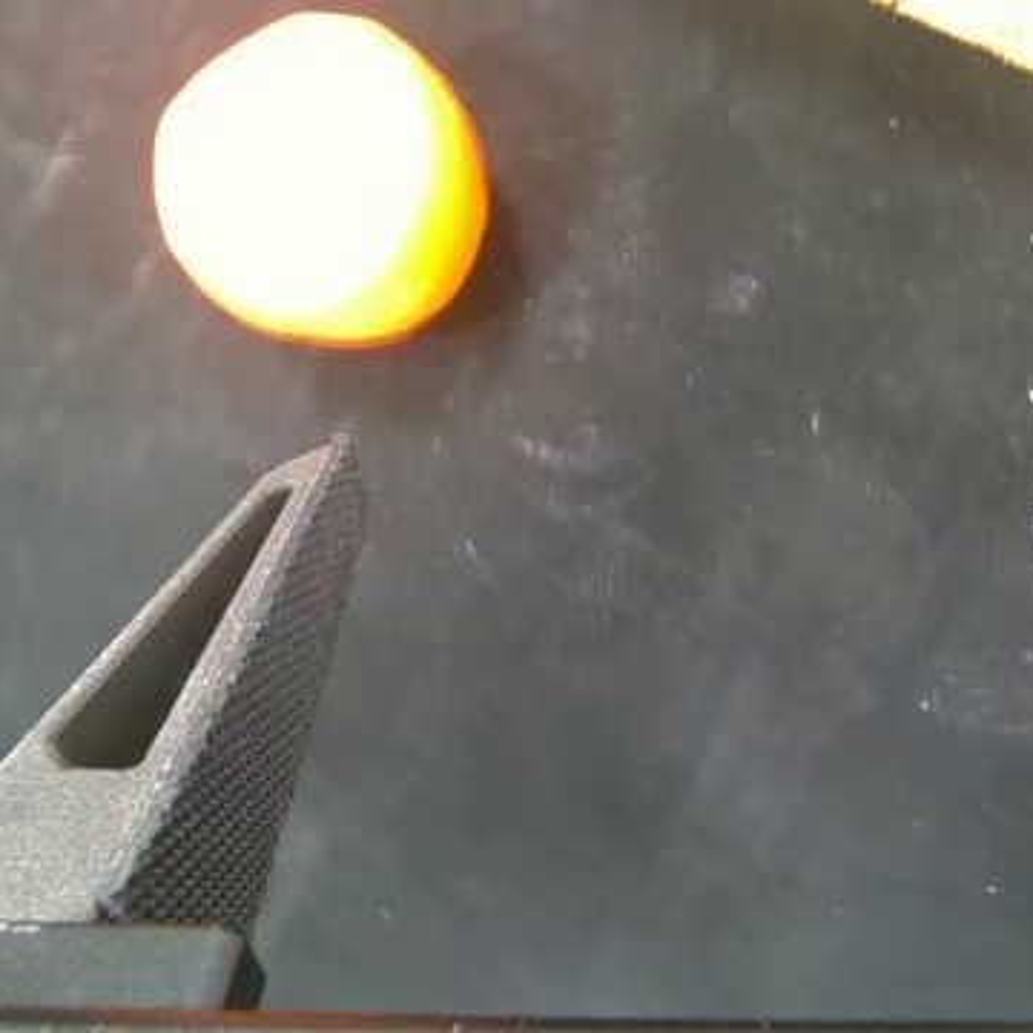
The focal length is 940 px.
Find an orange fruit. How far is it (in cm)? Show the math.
Location: (322, 185)
Opposite edges: (205, 67), (444, 306)
Span in pixels = √((444 - 205)² + (306 - 67)²) = 338 px
Actual span ≈ 7.4 cm
Depth = focal length · actual span / span in pixels = 940 · 7.4 / 338 = 20.6 cm
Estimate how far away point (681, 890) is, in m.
0.250
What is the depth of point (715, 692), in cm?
24.8
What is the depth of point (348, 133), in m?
0.203
